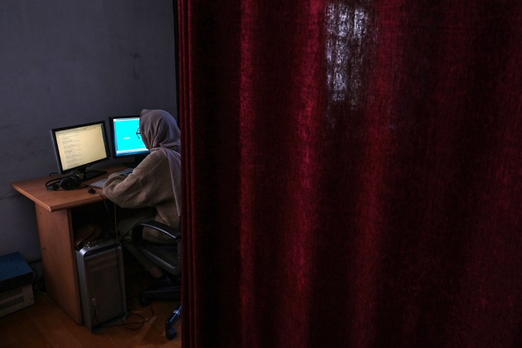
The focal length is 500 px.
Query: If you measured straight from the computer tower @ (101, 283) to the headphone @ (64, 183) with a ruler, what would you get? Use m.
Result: 0.61 m
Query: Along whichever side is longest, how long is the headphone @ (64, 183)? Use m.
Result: 0.21 m
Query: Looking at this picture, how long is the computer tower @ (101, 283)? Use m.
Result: 0.48 m
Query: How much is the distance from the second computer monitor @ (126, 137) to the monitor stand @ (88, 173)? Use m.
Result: 0.35 m
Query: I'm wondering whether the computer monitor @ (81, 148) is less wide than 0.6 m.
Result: yes
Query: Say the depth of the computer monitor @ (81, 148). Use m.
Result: 3.00 m
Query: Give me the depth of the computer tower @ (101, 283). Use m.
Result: 2.75 m
